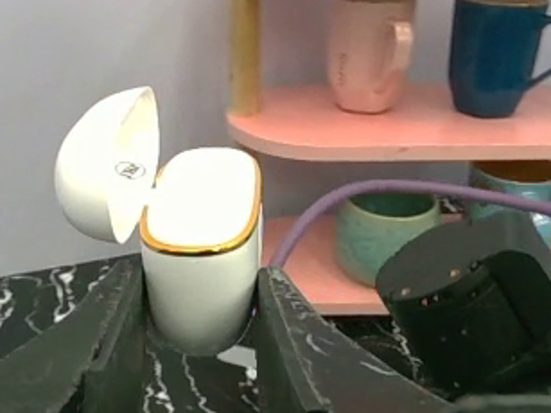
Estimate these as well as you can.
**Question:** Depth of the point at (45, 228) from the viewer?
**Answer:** 76.6 centimetres.

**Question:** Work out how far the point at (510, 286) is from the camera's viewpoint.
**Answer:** 29.1 centimetres.

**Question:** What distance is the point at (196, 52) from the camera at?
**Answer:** 74.3 centimetres.

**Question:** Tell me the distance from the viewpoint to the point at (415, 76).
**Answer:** 87.0 centimetres.

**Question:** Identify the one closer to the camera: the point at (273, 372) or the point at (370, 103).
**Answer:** The point at (273, 372).

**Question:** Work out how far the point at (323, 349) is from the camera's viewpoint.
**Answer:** 9.5 centimetres.

